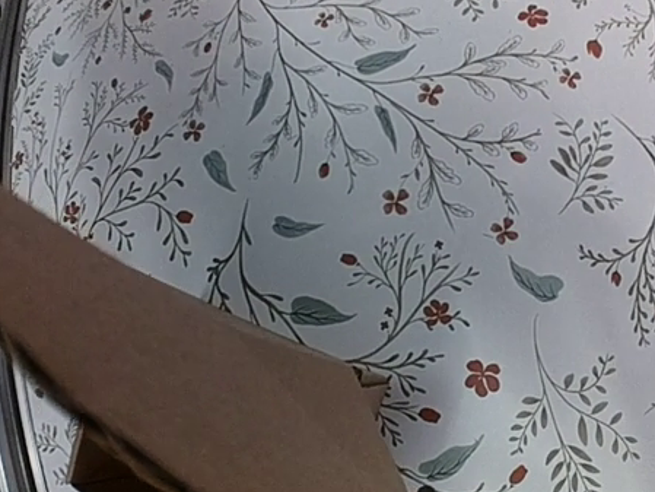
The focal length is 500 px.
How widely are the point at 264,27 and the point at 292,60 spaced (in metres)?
0.038

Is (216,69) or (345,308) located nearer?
(345,308)

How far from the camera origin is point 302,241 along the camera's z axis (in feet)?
0.821

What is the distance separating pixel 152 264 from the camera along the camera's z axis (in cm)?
27.5

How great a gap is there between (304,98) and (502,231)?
0.131 meters

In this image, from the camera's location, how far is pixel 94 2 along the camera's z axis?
1.196 ft

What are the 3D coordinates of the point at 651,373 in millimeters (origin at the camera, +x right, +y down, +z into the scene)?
(145, 57, 185)

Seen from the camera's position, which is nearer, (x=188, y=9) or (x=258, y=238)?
(x=258, y=238)

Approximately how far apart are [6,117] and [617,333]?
467mm

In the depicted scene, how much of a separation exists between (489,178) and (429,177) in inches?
1.16

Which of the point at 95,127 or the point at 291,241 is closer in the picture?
the point at 291,241

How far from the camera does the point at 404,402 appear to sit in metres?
0.217

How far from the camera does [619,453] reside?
0.595ft

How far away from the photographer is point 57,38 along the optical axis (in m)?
0.368

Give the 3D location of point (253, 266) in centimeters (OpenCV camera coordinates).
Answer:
(-3.8, 1.0, 25.5)

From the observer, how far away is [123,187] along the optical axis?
296 mm

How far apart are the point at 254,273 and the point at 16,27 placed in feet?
1.284

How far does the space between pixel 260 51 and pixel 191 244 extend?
0.408 ft

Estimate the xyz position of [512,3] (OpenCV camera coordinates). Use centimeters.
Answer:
(10.4, -14.0, 24.9)

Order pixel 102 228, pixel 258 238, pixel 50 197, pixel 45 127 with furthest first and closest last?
1. pixel 45 127
2. pixel 50 197
3. pixel 102 228
4. pixel 258 238

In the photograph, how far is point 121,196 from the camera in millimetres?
295

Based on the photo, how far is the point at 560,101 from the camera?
8.97 inches

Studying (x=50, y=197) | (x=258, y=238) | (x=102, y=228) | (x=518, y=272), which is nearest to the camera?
(x=518, y=272)
